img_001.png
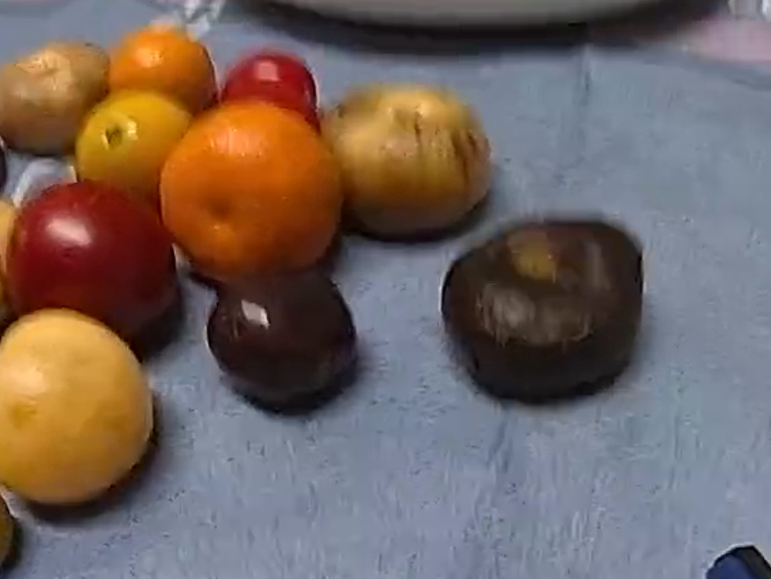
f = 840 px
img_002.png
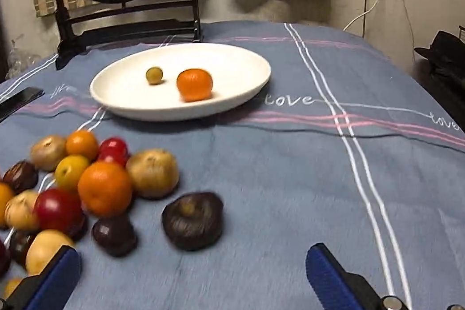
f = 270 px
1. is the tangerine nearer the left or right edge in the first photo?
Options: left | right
left
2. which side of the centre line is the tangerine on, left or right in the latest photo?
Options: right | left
left
